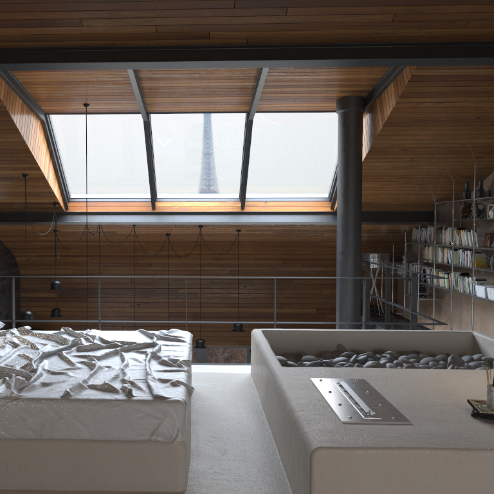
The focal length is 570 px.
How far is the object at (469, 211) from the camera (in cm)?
710.9
